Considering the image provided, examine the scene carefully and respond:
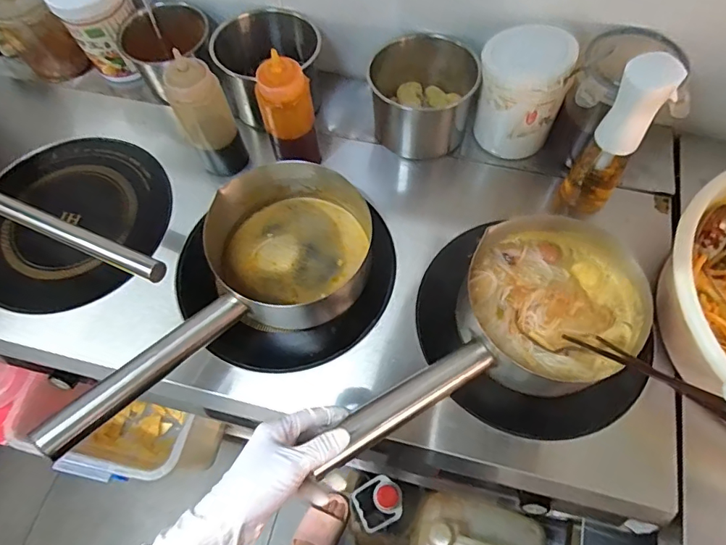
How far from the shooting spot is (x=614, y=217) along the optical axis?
2.206ft

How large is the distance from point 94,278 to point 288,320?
11.10 inches

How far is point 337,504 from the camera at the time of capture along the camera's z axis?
1188 millimetres

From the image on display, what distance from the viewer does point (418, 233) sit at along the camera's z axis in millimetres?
829

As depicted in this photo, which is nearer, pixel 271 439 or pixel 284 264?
pixel 271 439

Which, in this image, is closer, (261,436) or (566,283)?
(261,436)

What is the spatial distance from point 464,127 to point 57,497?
1.31 meters

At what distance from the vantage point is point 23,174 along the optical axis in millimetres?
722

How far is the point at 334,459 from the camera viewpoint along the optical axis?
414mm

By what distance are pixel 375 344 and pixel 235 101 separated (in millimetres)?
453

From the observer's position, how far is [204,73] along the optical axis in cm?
56.7

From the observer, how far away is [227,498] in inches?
14.31

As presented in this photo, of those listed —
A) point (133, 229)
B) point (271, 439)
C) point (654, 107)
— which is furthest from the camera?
point (133, 229)

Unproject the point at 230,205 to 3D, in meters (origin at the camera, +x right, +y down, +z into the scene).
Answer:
(-0.168, -0.085, 0.611)

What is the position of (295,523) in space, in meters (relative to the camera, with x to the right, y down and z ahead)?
(-0.170, 0.638, 1.218)

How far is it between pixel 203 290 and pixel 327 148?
10.80 inches

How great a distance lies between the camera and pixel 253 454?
38.9 centimetres

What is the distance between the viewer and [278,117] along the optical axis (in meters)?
0.60

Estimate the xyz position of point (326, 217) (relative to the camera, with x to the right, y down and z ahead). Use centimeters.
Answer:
(-5.0, -7.5, 66.1)

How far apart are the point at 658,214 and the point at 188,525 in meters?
0.67

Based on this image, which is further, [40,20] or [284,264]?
[40,20]

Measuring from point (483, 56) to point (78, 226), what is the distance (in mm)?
587

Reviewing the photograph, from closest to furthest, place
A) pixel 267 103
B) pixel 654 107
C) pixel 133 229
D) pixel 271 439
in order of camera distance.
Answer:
pixel 271 439 < pixel 654 107 < pixel 267 103 < pixel 133 229
